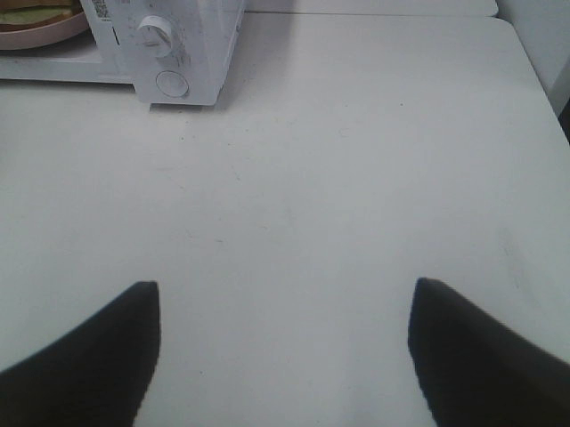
Input: Suppose you drive the end effector forward by 550 millimetres. Would you still come up short of the button? Write 1 for yes and 0 for no.
Output: 0
Input: I'm trying to aim at the button — tell me the sideways and up/down shift.
Output: The offset is 120 millimetres to the left and 12 millimetres up.
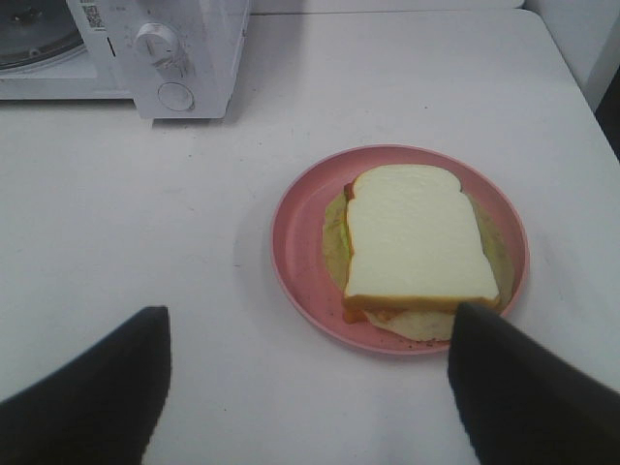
Input: Suppose you drive the end effector forward by 170 millimetres. Would you still come up short of the round pink plate near (292,243)? Write 1 for yes and 0 for no.
Output: 1
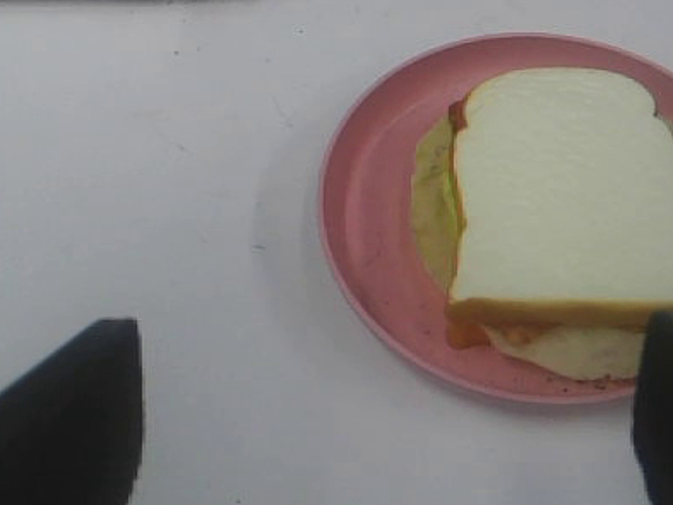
Input: Suppose you drive the end effector forward by 490 millimetres. Would you still come up short of the round pink plate near (357,230)? Write 1 for yes and 0 for no.
Output: 0
